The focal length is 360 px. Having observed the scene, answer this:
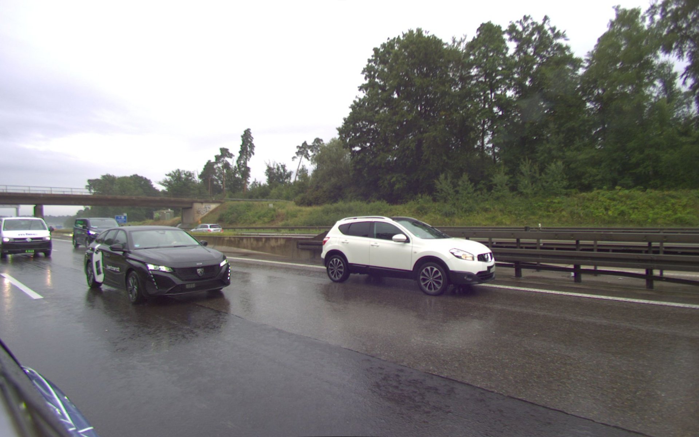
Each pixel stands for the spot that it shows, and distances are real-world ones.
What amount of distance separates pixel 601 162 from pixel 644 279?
38028 mm

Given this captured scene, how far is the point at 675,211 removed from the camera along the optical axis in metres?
27.0

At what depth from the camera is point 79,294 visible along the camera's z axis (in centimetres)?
780

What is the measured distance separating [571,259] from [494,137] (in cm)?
3893

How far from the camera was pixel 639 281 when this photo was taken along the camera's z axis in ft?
27.9

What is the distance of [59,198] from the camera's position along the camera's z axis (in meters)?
58.5

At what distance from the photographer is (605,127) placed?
42911 mm

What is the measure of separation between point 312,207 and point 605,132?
146ft

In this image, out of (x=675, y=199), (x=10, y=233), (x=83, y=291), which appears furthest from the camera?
(x=675, y=199)

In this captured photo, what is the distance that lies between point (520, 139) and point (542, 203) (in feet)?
55.9

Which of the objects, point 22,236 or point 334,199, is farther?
point 334,199

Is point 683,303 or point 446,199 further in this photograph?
point 446,199

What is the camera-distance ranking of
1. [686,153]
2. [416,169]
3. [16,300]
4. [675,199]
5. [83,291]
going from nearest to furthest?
[16,300]
[83,291]
[675,199]
[686,153]
[416,169]

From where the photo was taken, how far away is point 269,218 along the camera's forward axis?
61248mm

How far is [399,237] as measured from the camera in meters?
8.01

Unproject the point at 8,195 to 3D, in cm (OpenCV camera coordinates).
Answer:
(-4971, -314, 5389)

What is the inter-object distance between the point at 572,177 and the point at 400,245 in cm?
4157

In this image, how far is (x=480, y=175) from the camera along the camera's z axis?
4644cm

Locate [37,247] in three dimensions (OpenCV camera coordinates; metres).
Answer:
(-14.82, 1.43, 17.54)

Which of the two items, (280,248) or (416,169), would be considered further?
(416,169)

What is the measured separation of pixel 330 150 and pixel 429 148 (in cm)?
2418

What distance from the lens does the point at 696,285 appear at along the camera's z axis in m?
7.83

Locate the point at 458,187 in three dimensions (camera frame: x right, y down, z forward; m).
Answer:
(12.28, -3.10, 39.04)
